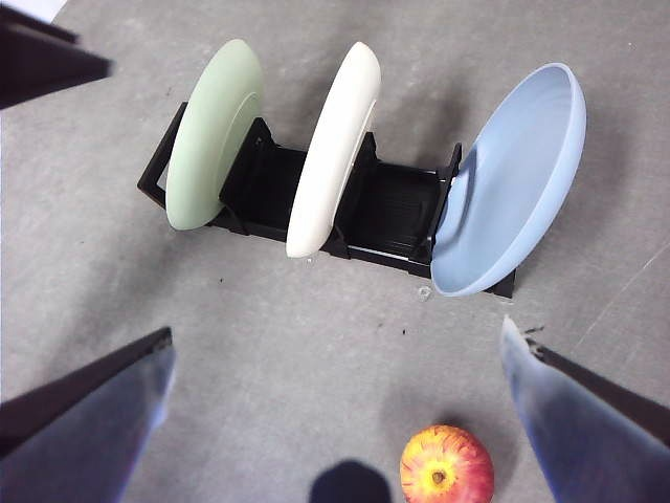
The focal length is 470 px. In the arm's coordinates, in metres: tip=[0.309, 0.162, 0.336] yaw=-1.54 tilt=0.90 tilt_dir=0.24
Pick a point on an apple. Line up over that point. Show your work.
Apple: pixel (447, 465)
Going straight down, the gripper lands at: (423, 446)
Gap right in the image ≈ 0.017 m
Gap up in the image ≈ -0.014 m
Image right, in the arm's axes = (cos(yaw), sin(yaw)) = (cos(-1.54), sin(-1.54)) = (0.031, -1.000)
Image up, in the arm's axes = (-sin(yaw), cos(yaw)) = (1.000, 0.031)
Move = gap right × image right + gap up × image up = 0.017 × (0.031, -1.000) + (-0.014) × (1.000, 0.031) = (-0.013, -0.017) m
New position = tip + move = (0.309, 0.162) + (-0.013, -0.017) = (0.296, 0.145) m
Length of the move = √((-0.013)² + (-0.017)²) = 0.021 m
Lined up already (within 0.02 m)? 0.021 ≥ 0.02, so no
